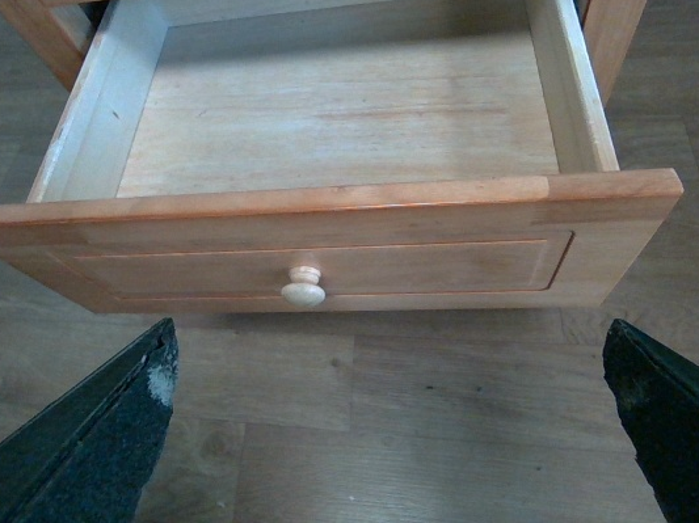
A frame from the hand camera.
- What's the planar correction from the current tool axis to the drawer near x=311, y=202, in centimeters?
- 2.1 cm left / 4.8 cm down.
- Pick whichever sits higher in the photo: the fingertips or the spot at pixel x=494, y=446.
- The fingertips.
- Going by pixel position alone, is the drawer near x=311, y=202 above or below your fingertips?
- Above.
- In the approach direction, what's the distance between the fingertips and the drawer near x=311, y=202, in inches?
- 5.5 in.
